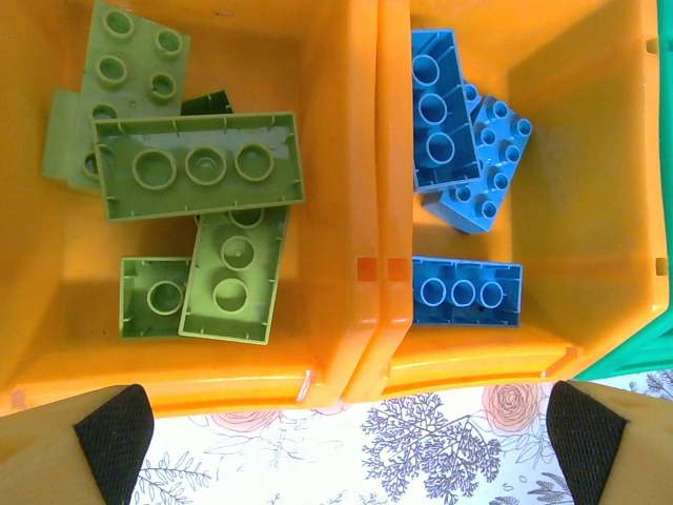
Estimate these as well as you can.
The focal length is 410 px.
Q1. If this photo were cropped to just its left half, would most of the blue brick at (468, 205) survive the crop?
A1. no

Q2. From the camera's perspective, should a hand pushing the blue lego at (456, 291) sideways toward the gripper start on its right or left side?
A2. right

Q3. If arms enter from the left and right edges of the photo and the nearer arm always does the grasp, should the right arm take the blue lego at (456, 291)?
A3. yes

